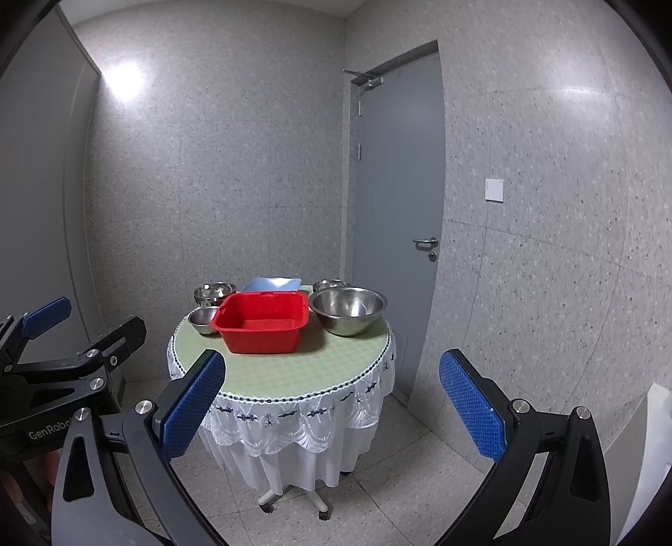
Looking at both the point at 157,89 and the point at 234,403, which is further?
the point at 157,89

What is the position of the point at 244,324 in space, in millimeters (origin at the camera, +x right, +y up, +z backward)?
(-239, -136, -675)

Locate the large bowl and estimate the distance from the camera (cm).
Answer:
[349, 309], 70.9 cm

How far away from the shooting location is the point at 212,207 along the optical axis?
148.7cm

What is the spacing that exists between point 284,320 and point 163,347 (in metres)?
1.422

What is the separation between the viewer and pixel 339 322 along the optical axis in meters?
0.595

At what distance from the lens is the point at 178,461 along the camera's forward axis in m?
0.918

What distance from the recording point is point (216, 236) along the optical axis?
1551mm

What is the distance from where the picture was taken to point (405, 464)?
103.8 cm

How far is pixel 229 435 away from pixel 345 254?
168.1 cm

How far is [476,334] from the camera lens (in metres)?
0.999

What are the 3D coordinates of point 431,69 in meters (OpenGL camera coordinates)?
(0.530, 1.083, -0.974)

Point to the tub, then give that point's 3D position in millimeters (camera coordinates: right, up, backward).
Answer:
(263,322), at (-189, -133, -694)

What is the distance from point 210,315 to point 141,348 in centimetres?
137.2

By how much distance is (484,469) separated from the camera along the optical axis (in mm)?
879

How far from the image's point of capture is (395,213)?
1495 mm

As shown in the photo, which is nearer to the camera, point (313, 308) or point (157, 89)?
point (313, 308)

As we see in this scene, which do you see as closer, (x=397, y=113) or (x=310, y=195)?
(x=397, y=113)

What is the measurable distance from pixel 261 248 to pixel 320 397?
1420 millimetres
